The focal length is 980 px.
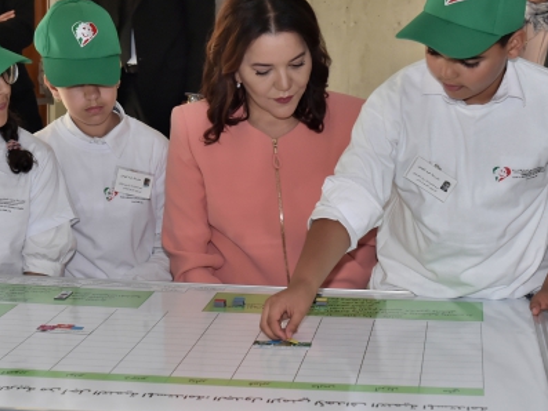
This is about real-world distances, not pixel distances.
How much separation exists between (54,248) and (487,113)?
1124 millimetres

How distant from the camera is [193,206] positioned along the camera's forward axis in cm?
242

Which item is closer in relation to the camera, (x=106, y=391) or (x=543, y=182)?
(x=106, y=391)

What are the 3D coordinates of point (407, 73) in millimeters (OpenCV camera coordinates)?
(276, -272, 2016)

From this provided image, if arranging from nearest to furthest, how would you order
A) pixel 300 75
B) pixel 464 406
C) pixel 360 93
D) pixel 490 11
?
pixel 464 406, pixel 490 11, pixel 300 75, pixel 360 93

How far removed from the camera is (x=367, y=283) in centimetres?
246

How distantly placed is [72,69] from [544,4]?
160cm

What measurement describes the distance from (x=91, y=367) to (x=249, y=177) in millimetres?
920

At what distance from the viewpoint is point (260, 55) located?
2305 mm

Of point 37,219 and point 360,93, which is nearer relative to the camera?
point 37,219

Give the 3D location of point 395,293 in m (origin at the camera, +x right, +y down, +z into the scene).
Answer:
(0.25, 0.18, 2.04)

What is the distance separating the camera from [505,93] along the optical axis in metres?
1.94

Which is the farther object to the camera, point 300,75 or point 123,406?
point 300,75

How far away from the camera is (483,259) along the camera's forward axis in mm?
1997

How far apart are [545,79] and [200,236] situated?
909 mm

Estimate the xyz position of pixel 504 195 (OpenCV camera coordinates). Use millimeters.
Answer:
(460, -21, 1960)

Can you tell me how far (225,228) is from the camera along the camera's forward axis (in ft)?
7.91

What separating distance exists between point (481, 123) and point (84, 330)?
34.2 inches

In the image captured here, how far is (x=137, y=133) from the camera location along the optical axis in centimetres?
277

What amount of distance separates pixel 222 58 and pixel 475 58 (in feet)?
2.35

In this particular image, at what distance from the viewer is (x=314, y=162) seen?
8.04ft

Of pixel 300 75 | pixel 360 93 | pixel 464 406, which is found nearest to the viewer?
pixel 464 406

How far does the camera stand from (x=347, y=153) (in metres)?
2.00
